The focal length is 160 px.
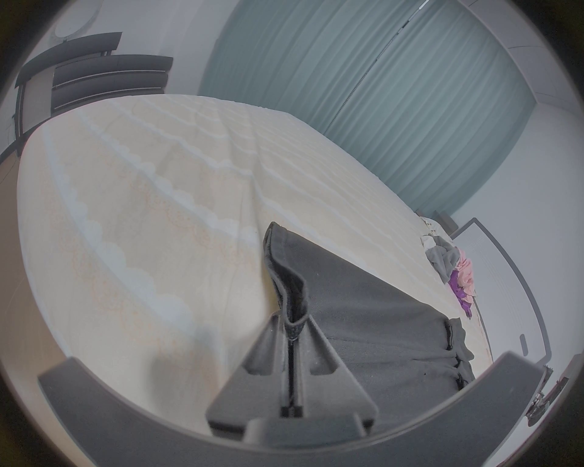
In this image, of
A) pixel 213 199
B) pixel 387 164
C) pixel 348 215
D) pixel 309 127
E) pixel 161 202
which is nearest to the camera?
pixel 161 202

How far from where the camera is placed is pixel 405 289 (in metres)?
0.231

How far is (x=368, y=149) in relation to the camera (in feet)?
4.305

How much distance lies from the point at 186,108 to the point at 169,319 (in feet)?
1.359

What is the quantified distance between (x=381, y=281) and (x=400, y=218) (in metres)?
0.531

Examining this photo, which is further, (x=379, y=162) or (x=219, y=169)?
(x=379, y=162)

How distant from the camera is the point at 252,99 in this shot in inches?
51.84

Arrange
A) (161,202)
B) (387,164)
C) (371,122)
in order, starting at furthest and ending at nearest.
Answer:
(387,164)
(371,122)
(161,202)

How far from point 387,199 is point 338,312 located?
73.5 cm

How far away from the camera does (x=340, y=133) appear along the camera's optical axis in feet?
4.288

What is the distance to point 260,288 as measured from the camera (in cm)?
11.1

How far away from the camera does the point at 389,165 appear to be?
1.329 meters

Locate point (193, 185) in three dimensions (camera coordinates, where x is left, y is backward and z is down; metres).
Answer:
(0.097, -0.139, -0.049)

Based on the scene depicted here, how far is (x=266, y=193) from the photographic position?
198mm

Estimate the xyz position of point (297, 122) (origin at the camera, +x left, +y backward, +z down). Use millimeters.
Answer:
(-45, -943, -761)

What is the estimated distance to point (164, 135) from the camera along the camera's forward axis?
0.157 metres

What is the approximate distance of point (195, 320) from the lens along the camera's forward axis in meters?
0.076

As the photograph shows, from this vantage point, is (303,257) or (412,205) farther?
(412,205)

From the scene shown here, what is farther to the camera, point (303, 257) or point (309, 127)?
point (309, 127)

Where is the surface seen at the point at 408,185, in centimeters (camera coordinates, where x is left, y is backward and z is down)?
(-122.2, -136.6, -49.5)

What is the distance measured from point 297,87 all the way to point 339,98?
1.350 feet

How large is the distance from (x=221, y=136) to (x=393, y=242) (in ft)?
1.377

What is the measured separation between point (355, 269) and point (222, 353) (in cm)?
15.8
